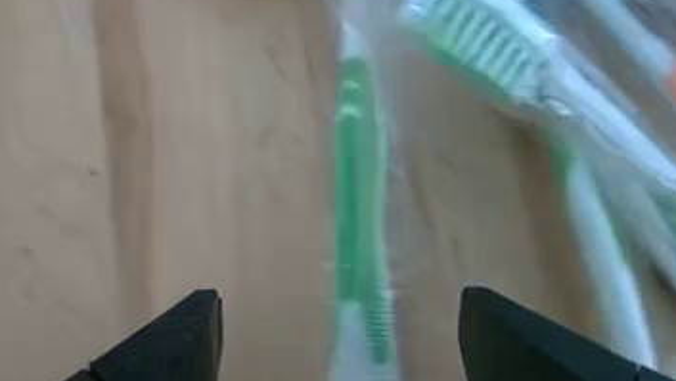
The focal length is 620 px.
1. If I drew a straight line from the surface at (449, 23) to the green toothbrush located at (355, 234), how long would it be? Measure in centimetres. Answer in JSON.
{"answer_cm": 4.9}
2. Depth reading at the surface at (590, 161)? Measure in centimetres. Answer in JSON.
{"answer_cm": 14.6}
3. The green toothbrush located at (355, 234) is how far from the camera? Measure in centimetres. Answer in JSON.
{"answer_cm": 13.0}
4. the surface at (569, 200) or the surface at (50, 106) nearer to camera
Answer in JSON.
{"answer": "surface at (50, 106)"}
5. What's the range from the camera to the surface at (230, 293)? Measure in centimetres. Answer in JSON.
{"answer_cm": 12.8}
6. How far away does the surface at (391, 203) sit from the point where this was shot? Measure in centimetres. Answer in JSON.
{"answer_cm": 14.0}
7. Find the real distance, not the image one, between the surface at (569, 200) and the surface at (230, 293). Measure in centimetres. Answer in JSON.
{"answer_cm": 8.1}
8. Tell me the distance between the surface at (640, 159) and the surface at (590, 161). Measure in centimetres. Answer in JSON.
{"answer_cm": 1.0}
